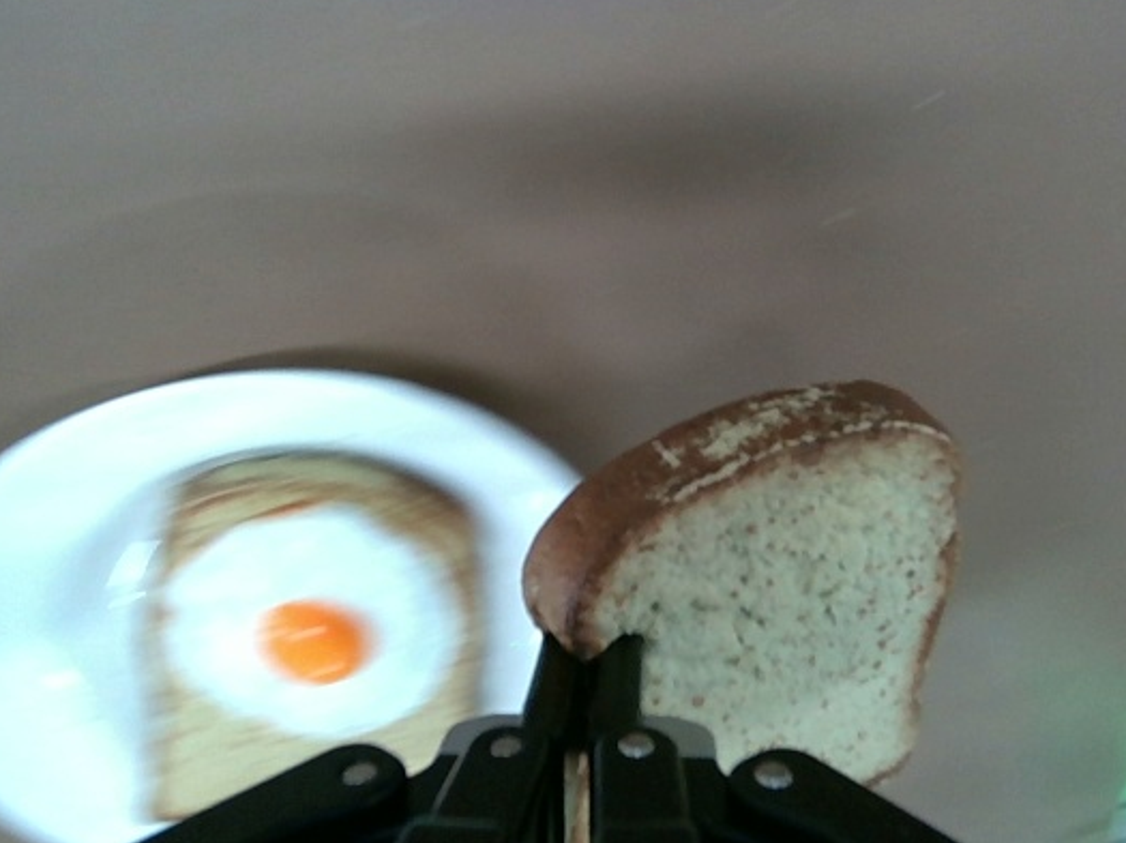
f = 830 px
If the arm is centered on the fried egg at 314,620 and needs to be centered on the bread at 777,539, does it move left or right in the camera view?

right

If the bread at 777,539 is towed to the right on screen, is it being pulled toward the fried egg at 314,620?

no

Moving at the same steady speed straight from the camera, which could the gripper reach last, the bread at 777,539 or the fried egg at 314,620?

the fried egg

